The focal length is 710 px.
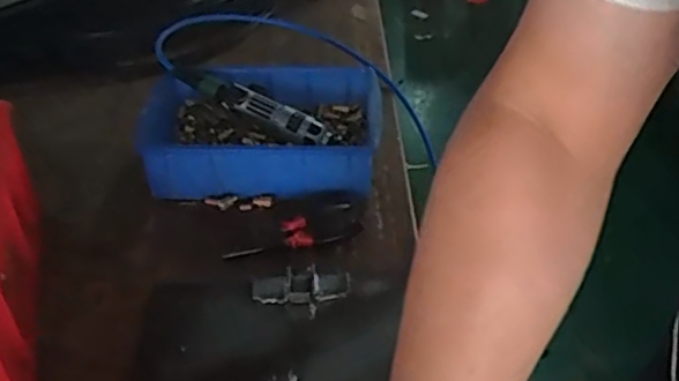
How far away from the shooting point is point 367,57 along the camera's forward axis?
114.4 centimetres

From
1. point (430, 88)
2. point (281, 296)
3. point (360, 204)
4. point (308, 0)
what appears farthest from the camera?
point (430, 88)

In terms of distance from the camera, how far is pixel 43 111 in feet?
3.129

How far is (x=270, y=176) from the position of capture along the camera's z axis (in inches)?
33.32

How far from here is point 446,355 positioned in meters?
0.347

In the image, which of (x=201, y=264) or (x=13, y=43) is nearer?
(x=201, y=264)

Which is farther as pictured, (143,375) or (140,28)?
(140,28)

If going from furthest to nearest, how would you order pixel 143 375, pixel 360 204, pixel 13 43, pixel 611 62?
pixel 13 43, pixel 360 204, pixel 143 375, pixel 611 62

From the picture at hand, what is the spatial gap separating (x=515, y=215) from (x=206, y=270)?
1.550 feet

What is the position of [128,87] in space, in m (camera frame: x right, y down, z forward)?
(-0.316, -0.155, 1.059)

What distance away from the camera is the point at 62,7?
3.447ft

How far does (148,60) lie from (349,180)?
0.429 m

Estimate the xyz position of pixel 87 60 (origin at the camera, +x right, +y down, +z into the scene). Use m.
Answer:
(-0.373, -0.192, 1.046)

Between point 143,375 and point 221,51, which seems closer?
point 143,375

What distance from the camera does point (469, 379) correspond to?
1.135 ft

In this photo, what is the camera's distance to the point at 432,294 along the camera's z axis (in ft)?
1.200

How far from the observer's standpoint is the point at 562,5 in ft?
1.176

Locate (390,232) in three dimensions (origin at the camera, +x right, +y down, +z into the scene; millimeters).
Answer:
(60, 49, 829)

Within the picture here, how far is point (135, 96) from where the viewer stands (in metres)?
1.054

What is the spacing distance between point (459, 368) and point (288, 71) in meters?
0.675

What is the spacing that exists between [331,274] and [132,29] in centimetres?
53.8

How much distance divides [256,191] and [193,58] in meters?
0.381

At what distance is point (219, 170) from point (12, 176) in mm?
224
